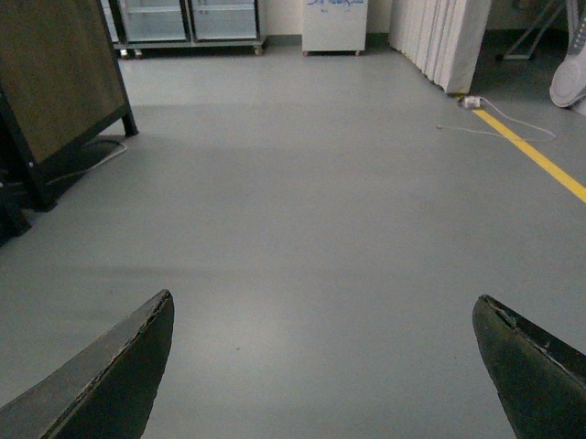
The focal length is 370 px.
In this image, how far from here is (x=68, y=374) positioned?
67mm

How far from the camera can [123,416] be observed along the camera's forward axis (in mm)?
75

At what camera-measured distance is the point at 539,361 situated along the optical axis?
7.6 centimetres

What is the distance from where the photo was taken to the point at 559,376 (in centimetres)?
7.1

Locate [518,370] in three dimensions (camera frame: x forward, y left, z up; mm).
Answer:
(82, -51, -33)

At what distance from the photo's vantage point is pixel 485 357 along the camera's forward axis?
0.093 meters

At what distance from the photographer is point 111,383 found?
2.76 inches

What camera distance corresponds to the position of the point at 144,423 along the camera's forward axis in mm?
84

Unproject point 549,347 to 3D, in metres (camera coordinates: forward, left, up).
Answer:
(0.076, -0.054, -0.026)

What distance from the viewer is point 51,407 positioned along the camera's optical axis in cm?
6.0

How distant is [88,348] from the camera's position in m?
0.073
